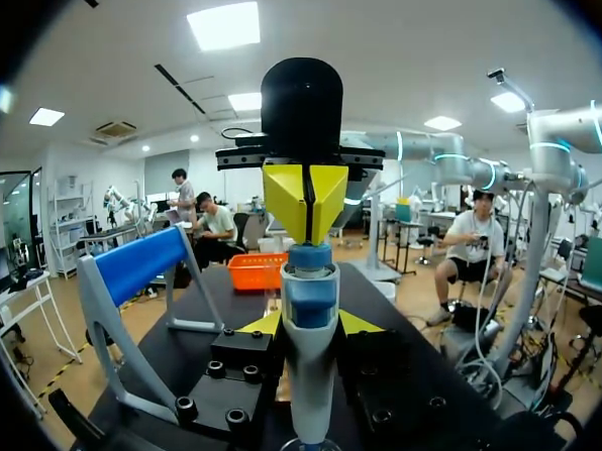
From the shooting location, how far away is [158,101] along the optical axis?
2.264 m

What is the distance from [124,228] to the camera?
2.504m

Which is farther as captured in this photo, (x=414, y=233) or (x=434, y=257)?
(x=414, y=233)

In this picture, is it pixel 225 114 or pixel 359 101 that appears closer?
pixel 359 101

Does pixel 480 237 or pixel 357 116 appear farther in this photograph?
pixel 357 116

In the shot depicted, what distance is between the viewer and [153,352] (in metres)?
0.336

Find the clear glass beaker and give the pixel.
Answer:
[308,449]

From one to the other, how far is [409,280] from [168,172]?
6321 mm

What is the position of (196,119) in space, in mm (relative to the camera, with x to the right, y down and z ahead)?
(-2004, -2028, 3386)

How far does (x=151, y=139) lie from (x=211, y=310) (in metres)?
4.928

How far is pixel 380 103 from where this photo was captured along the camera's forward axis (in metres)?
3.042

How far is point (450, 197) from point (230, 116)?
6226mm

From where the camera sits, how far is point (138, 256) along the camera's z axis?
26.0 centimetres

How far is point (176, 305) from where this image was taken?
0.567m

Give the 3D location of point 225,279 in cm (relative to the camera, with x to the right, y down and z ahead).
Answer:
(-30.0, 21.5, 79.8)

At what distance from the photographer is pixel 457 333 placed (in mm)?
868

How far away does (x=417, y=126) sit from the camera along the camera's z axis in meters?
3.918

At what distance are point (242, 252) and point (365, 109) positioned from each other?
3.194 m
